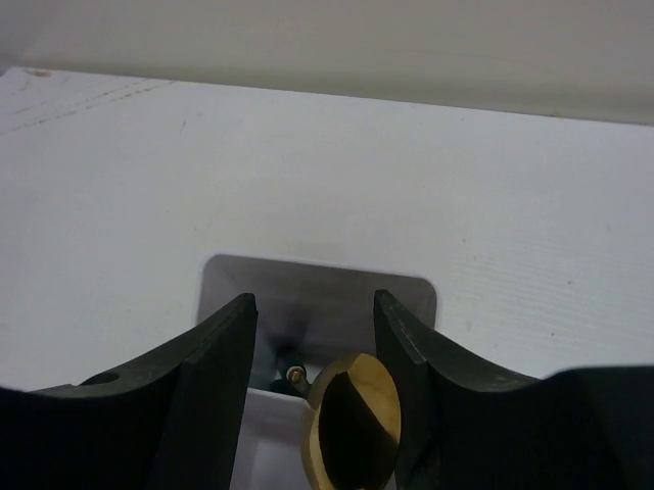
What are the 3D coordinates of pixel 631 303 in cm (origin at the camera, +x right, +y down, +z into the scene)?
(19.9, 3.7, 26.3)

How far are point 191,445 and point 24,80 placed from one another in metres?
0.590

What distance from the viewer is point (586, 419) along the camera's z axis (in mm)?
31

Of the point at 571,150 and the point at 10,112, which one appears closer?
the point at 571,150

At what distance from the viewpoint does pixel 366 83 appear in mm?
400

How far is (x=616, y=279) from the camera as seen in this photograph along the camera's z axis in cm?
27.2

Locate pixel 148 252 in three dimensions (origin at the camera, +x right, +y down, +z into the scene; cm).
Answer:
(-14.9, 0.4, 33.4)

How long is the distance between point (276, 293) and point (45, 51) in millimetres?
508

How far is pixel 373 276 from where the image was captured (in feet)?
0.491

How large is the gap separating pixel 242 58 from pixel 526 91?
0.278 meters

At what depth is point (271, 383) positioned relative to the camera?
0.259 meters

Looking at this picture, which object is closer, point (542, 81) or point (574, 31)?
point (574, 31)

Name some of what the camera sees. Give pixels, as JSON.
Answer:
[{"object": "gold spoon bowl", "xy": [353, 429]}]

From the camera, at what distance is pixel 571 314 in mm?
264

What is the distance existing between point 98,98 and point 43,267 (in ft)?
0.710

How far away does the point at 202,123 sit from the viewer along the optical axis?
1.327 feet

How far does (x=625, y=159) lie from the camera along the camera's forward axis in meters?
0.319

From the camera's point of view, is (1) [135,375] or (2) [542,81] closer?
(1) [135,375]
